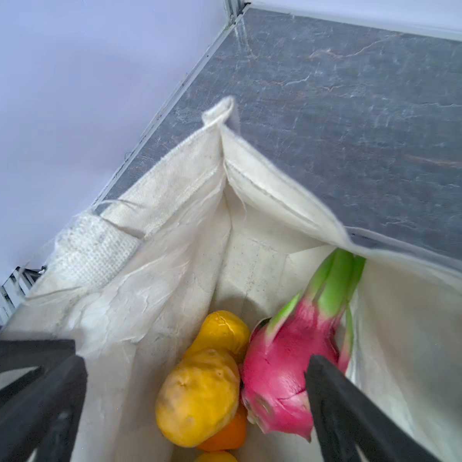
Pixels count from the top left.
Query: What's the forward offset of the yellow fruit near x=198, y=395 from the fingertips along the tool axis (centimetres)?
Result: ~8.4 centimetres
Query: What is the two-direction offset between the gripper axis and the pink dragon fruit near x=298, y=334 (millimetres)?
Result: 97 millimetres right / 105 millimetres down
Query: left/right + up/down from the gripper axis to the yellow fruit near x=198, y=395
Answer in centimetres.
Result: 0.5 centimetres right / 15.2 centimetres down
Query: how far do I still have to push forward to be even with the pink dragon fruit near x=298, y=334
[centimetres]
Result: ~10.7 centimetres
